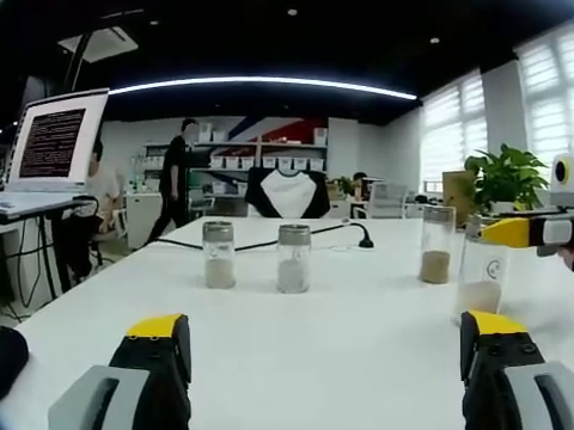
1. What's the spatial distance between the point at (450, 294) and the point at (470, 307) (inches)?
4.6 inches
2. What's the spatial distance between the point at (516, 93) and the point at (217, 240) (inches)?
121.3 inches
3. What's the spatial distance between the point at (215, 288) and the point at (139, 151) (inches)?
228.8 inches
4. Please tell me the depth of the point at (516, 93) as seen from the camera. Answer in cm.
158.7 centimeters
